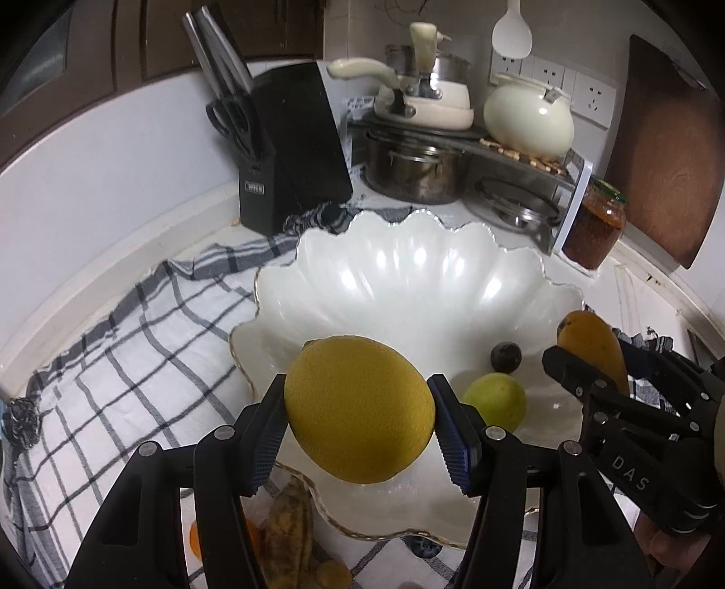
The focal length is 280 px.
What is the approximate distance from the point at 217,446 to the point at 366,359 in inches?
2.25

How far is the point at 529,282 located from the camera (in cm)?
24.1

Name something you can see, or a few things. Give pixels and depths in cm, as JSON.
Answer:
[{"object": "scalloped white bowl", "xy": [408, 281], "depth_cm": 27.8}, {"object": "checked cloth", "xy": [136, 345], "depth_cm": 22.4}, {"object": "green fruit", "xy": [496, 401], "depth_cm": 15.5}]

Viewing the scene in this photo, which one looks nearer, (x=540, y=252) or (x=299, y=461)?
(x=299, y=461)

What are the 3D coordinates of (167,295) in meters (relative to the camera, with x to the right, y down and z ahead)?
(-0.226, -0.014, 0.274)

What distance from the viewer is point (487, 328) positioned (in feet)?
0.825

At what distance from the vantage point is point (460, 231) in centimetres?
27.1

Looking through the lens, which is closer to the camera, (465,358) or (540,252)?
(465,358)

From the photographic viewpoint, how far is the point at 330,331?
23.9 cm

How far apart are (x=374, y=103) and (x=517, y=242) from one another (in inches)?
13.43

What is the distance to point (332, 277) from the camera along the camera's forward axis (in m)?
0.253

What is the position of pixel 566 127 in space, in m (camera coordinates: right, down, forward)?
(0.315, -0.274, 0.266)

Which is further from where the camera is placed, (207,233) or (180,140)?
(207,233)

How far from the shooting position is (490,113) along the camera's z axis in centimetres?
32.2

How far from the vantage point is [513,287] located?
0.253 meters

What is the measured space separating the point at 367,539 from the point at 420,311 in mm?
207

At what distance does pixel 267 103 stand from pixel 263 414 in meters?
0.300

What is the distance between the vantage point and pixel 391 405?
0.085 meters
